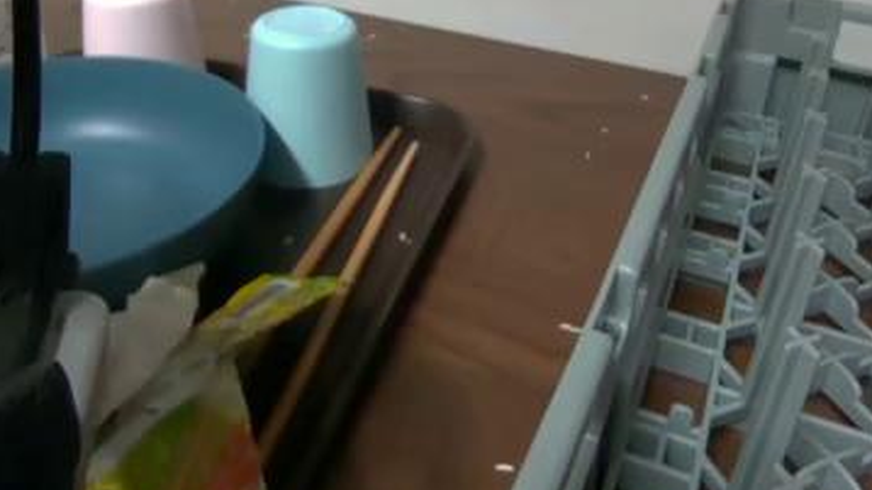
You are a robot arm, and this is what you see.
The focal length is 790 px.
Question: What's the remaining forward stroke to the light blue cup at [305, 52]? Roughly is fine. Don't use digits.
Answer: thirty-one centimetres

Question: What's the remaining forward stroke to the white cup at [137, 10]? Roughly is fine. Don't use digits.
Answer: thirty-six centimetres

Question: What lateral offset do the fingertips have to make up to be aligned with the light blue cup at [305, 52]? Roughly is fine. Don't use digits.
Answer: left nine centimetres

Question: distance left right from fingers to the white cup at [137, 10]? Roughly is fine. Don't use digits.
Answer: left twenty centimetres

